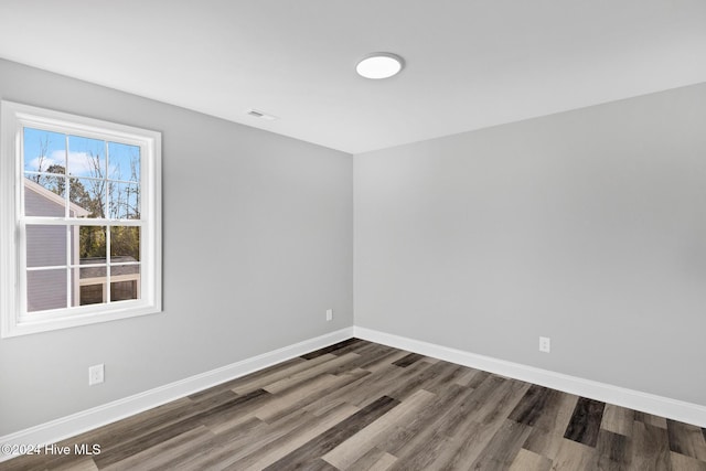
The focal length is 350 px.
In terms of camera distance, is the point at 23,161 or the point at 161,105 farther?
the point at 161,105

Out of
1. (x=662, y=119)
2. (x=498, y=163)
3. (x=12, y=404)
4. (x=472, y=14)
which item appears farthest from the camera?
(x=498, y=163)

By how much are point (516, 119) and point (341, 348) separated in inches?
123

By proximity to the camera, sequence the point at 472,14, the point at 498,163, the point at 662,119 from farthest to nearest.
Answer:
1. the point at 498,163
2. the point at 662,119
3. the point at 472,14

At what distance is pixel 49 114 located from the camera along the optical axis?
7.53 feet

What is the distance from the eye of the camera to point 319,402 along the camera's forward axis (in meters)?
2.85

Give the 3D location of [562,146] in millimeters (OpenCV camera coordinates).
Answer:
(1845, -789, 3047)

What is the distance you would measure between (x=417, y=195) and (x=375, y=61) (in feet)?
6.68

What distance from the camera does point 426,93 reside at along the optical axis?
2695 millimetres

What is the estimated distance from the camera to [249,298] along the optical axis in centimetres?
346

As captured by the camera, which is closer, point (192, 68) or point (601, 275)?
point (192, 68)

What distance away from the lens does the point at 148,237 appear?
2812mm

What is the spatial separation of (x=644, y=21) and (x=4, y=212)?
150 inches

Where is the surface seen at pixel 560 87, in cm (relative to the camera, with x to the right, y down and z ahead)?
(155, -110, 258)

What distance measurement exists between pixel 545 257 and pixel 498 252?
1.39 feet

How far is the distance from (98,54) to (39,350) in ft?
6.35

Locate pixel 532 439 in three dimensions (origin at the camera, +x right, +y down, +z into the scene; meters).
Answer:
(1.21, 1.38, 2.33)

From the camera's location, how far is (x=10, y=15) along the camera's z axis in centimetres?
175

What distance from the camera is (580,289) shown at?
9.70ft

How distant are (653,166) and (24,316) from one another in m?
4.61

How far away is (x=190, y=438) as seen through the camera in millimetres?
2346

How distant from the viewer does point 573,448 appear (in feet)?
7.33

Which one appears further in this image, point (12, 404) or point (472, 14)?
point (12, 404)
